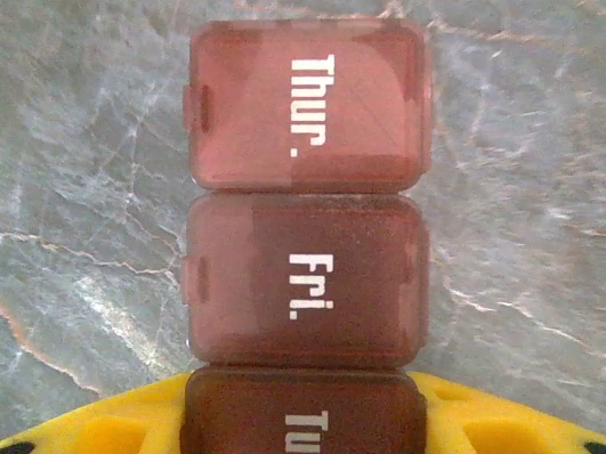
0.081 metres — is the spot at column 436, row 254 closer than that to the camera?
no
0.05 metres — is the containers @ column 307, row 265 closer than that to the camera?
no
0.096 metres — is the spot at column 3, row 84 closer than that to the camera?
no
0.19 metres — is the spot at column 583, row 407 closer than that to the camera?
yes
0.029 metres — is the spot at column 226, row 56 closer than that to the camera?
no
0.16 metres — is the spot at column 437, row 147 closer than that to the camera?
yes
